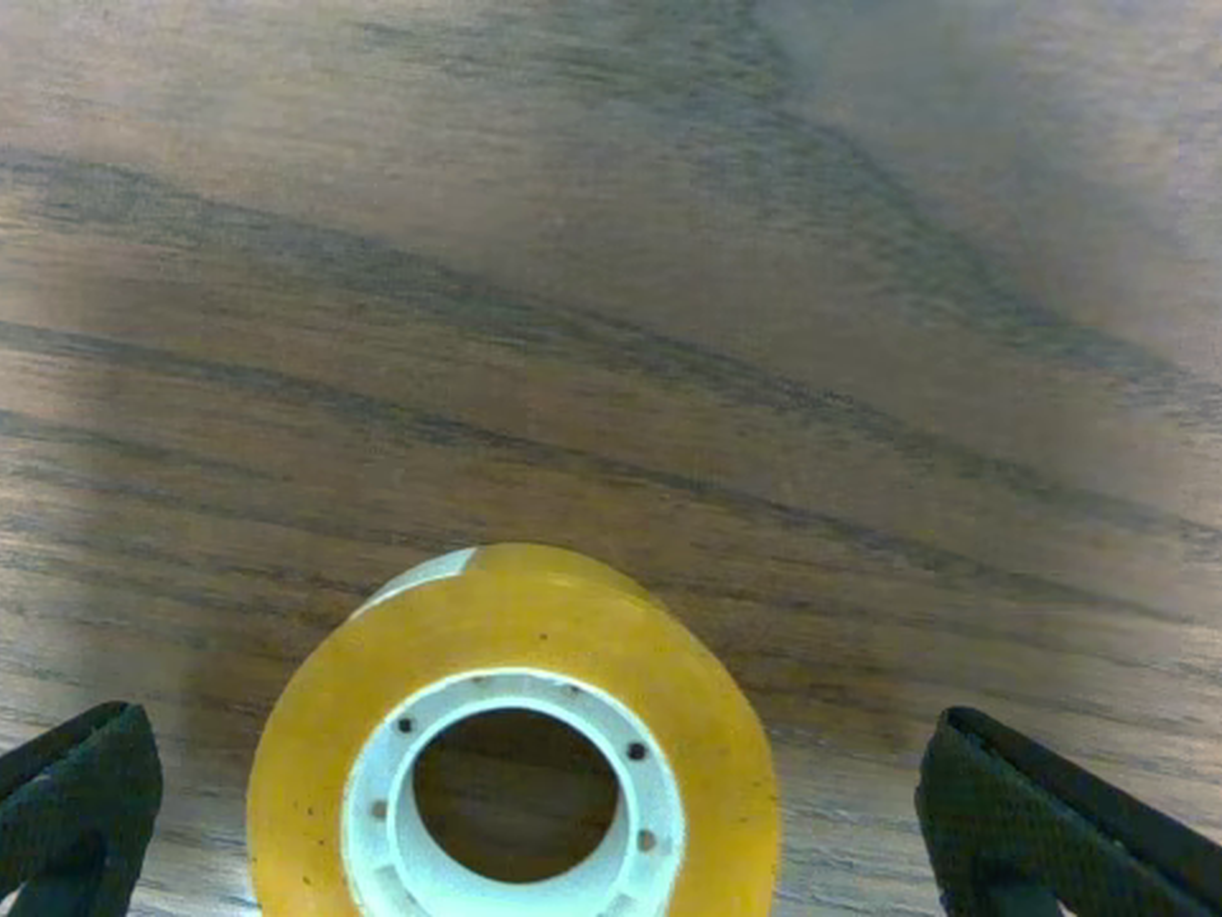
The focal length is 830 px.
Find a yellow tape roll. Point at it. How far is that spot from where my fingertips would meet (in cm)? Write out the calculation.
Where the fingertips would meet: at (524, 751), depth ~ 9.5 cm
Yellow tape roll: at (512, 625), depth ~ 8.4 cm
Forward = object depth - fingertip depth = 8.4 - 9.5 = -1.1 cm
Right of the fingertips ~ -0.1 cm
Down from the fingertips ~ -1.7 cm
Straight-line distance = sqrt(forward**2 + right**2 + down**2) = sqrt((-1.1)**2 + (-0.1)**2 + (-1.7)**2) = 2.0 cm
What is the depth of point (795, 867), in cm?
10.4
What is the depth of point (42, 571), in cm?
10.4
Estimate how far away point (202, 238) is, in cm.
10.3
